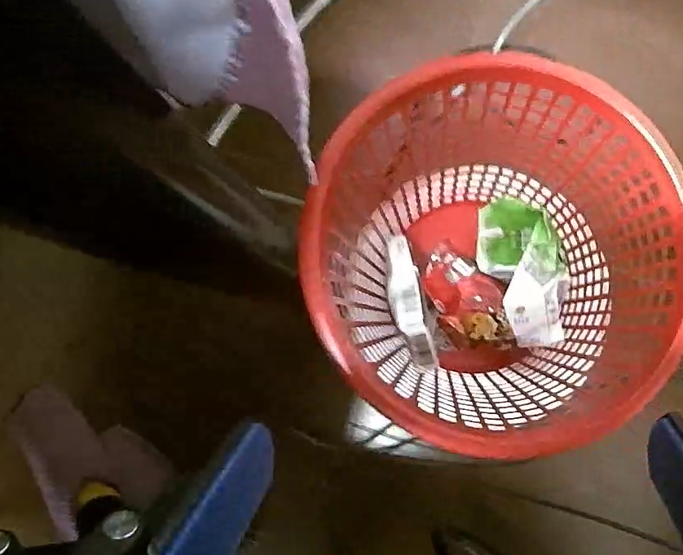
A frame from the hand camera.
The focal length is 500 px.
### Quick one: depth of the surface at (x=676, y=282) (cm)? No need to be exact. Just the number.
23

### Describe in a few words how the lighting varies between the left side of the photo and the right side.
Dark left, brighter right

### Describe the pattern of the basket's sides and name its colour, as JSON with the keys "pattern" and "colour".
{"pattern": "grid of open slots", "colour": "red"}

### Is the bin located at (x=664, y=220) set back farther from the camera than the surface at (x=90, y=303)?
No.

### What is the depth value of the surface at (x=221, y=49) (cm)? No need to be exact. Just the number.
13

### For this photo, is the surface at (x=288, y=387) or the surface at (x=388, y=354) closer to the camera?
surface at (x=388, y=354)

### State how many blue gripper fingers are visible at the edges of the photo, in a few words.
Two blue fingers

